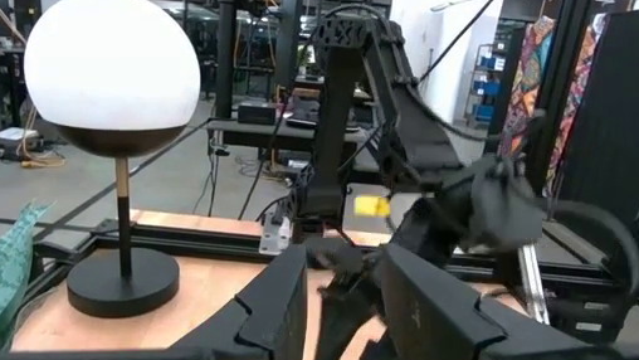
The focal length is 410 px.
[request] Tell me the distance from the camera to pixel 603,287. Report lengths in cm. Number only.
[reply] 73.9
[request] Tell me the distance from the camera to pixel 506,186. Report lengths in cm. Number only.
[reply] 32.7
[request] Tell me the distance from the camera to pixel 603,174. Report lengths in cm. Number only.
[reply] 319.9
